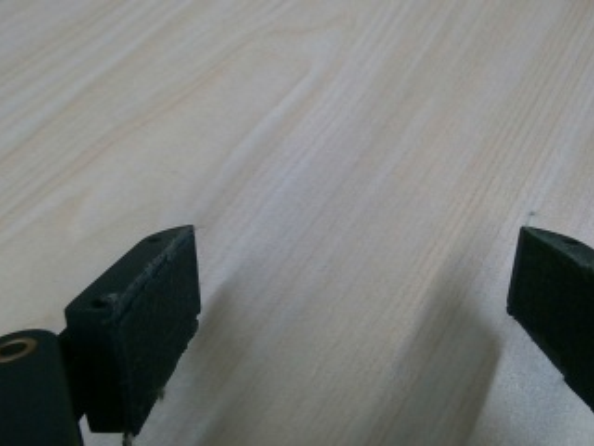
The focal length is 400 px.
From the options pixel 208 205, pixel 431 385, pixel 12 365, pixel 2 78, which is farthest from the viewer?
pixel 2 78

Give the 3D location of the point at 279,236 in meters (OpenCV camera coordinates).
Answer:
(-0.005, 0.004, 0.117)

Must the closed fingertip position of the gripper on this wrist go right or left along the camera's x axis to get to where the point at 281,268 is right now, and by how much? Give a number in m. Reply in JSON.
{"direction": "left", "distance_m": 0.021}

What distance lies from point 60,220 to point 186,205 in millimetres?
37

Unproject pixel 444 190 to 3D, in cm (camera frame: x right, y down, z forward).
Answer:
(4.6, -1.0, 12.2)

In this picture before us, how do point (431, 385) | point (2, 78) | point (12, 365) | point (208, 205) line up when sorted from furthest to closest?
1. point (2, 78)
2. point (208, 205)
3. point (431, 385)
4. point (12, 365)

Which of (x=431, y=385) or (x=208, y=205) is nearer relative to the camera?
(x=431, y=385)

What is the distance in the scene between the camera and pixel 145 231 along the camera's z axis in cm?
12.0

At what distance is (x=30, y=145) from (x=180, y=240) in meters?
0.085

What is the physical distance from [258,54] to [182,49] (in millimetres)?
29

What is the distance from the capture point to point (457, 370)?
0.327ft

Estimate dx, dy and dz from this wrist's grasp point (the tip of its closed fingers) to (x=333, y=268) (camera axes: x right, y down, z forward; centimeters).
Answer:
(-0.6, 0.6, 0.1)

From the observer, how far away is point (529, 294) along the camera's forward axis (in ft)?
0.273

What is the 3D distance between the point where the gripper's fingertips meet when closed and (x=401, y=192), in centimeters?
2.5

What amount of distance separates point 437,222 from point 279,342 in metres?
0.057

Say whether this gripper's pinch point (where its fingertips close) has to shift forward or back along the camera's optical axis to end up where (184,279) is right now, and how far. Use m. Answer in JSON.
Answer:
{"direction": "back", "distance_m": 0.026}

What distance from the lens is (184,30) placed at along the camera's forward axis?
0.509 ft

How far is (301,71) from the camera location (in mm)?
144

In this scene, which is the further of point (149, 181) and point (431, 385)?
point (149, 181)

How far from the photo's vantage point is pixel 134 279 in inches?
2.75

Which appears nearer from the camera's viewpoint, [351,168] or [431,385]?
[431,385]

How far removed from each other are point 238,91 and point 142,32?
4.9 centimetres

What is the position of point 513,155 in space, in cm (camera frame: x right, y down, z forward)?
(7.0, -2.2, 12.6)

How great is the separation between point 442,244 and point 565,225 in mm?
38

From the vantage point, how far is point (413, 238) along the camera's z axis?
115 mm

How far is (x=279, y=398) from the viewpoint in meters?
0.099

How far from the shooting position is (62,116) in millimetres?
139
